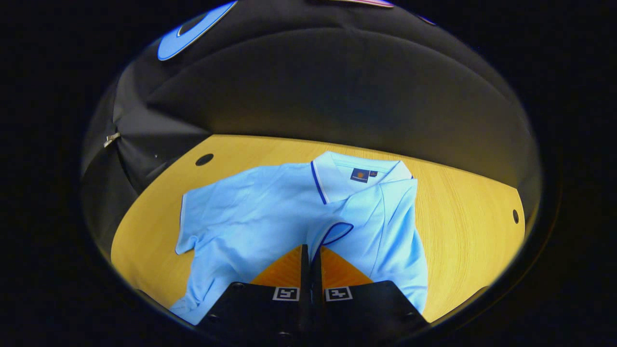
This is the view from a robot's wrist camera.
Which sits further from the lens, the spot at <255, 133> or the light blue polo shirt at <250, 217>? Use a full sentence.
Between the light blue polo shirt at <250, 217> and the spot at <255, 133>, the greater distance from the camera belongs to the spot at <255, 133>.
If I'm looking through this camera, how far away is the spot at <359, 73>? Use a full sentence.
The spot at <359, 73> appears at a camera distance of 16.9 centimeters.
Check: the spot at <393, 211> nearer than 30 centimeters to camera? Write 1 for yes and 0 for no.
1
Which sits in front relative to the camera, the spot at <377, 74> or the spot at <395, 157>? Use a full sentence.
Of the spot at <377, 74> and the spot at <395, 157>, the shallower in depth is the spot at <377, 74>.
